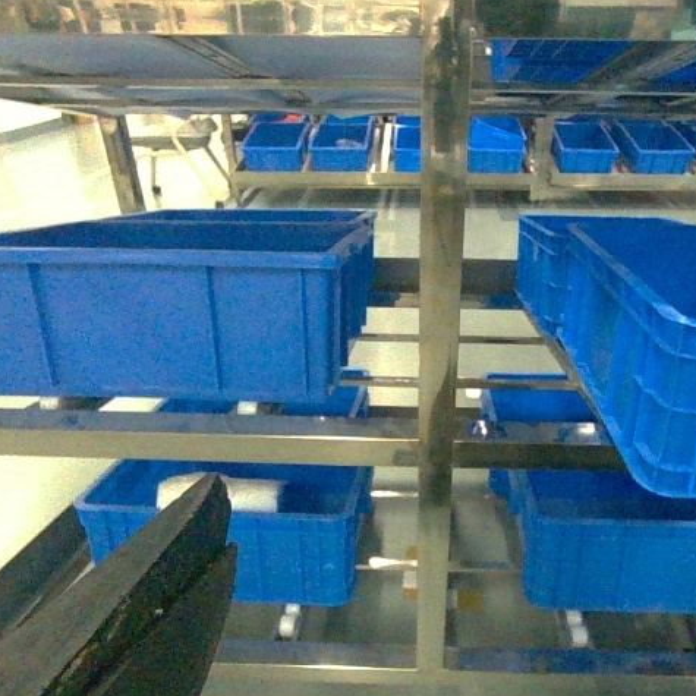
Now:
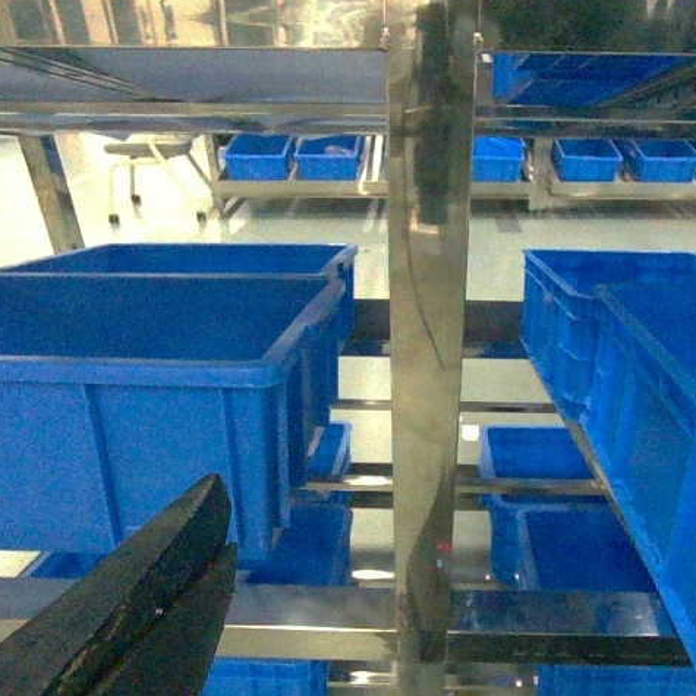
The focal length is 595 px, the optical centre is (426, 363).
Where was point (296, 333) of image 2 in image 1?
[346, 244]
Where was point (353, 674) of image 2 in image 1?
[375, 559]
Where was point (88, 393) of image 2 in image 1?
[207, 273]
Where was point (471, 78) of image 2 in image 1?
[469, 48]
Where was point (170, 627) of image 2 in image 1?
on the gripper
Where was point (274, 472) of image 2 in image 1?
[331, 337]
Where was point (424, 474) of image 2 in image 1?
[439, 308]
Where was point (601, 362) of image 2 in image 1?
[571, 280]
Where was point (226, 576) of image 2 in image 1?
on the gripper
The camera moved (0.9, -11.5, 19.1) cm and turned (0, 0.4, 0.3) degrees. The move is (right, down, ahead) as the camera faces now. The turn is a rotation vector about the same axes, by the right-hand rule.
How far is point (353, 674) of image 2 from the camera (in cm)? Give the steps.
Same point in image 1: (375, 559)
Lens distortion: small
Without the rotation = (375, 559) rotated by (0, -0.4, -0.3) degrees = (372, 559)
Disparity in y = 559 − 674 = -115 px
Pixels from centre = 559 − 363 = 196 px
Depth = (focal length × move down − pixels from centre × move ahead) ÷ disparity = (595 × (-11.5) − 196 × 19.1) ÷ (-115) = (-6842.5 − 3743.6) ÷ (-115) = -10586.1 ÷ (-115) = 92.1 cm
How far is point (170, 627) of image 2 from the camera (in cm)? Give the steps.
Same point in image 1: it moves with the camera, so can't triangulate
Estimated depth ≈ 8.0 cm
